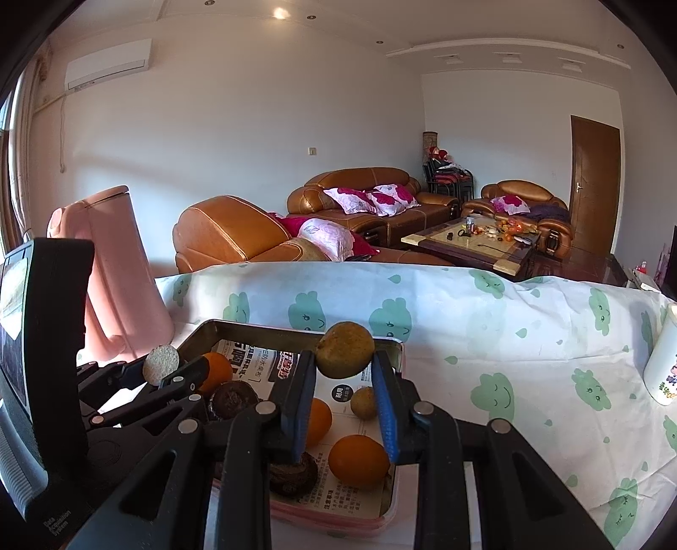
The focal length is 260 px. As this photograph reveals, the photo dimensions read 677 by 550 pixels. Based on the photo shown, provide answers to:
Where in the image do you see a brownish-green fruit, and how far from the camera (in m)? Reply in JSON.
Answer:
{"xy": [345, 349], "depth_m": 0.111}

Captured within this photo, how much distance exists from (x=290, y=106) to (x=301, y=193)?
3.306 feet

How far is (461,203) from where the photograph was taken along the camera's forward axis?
342.0cm

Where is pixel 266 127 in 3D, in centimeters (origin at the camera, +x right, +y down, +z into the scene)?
(-73.6, -162.0, 212.0)

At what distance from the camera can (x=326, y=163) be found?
2743 mm

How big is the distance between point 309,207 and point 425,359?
2343 millimetres

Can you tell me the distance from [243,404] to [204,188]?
2.32m

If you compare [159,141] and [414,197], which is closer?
[159,141]

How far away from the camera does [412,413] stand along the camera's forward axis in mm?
74

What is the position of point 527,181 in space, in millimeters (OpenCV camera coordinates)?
(2742, -1618, 2859)

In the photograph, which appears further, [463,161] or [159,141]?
[463,161]

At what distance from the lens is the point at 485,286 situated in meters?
0.25

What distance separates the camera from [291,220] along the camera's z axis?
1414 mm

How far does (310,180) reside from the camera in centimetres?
266.8

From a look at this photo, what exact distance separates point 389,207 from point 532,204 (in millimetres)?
2143

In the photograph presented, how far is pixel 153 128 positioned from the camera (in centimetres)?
140.2

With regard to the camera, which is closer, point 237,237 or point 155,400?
point 155,400

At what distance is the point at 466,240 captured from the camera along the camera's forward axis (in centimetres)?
160.2
